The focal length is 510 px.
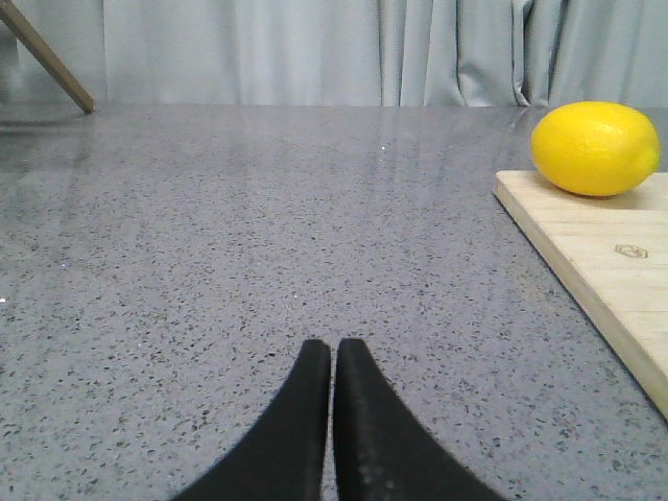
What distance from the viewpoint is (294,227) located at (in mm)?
367

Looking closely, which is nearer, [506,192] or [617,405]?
[617,405]

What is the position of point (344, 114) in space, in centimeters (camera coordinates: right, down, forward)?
(1.3, -15.1, 67.3)

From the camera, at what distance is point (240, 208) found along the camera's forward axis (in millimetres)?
396

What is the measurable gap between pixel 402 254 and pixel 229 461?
272 millimetres

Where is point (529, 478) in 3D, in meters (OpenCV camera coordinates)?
(0.069, 0.088, 0.184)

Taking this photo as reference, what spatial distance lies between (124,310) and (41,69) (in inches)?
21.92

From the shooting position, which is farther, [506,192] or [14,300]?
[506,192]

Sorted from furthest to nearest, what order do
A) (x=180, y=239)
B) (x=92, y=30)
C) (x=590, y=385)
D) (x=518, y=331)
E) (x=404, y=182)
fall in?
(x=92, y=30)
(x=404, y=182)
(x=180, y=239)
(x=518, y=331)
(x=590, y=385)

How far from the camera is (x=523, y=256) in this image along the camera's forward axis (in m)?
0.33

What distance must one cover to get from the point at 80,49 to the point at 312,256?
1.744ft

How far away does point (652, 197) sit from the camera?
1.220 ft

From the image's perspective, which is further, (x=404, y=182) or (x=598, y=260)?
(x=404, y=182)

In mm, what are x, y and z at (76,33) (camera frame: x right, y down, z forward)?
(-330, -250, 665)

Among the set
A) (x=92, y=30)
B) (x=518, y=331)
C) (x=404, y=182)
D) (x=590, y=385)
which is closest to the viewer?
(x=590, y=385)

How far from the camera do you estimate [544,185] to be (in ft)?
1.28

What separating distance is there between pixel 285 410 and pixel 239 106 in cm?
66.1

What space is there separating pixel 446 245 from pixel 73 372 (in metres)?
0.23

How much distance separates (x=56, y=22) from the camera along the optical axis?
658mm

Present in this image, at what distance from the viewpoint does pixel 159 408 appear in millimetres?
211

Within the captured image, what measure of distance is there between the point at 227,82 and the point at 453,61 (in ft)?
1.02

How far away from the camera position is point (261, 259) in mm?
323

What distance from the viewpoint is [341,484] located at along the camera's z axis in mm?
86
